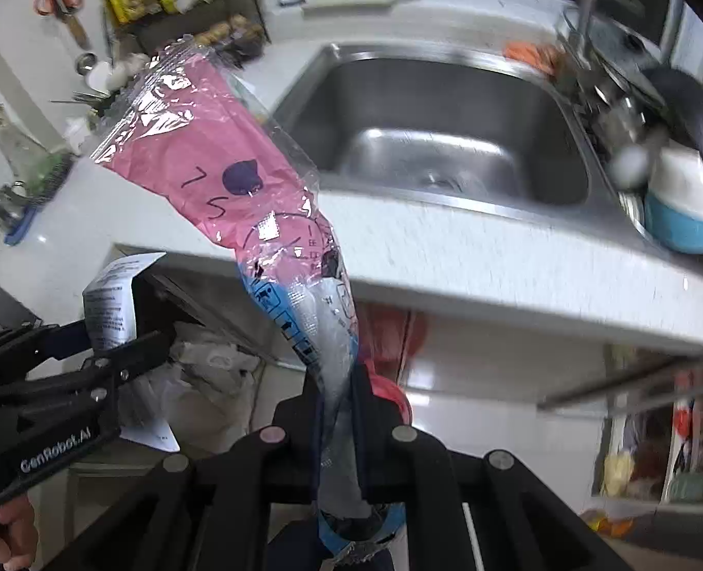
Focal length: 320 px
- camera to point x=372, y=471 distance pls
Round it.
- roughly 0.07 metres
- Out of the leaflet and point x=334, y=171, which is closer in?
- the leaflet
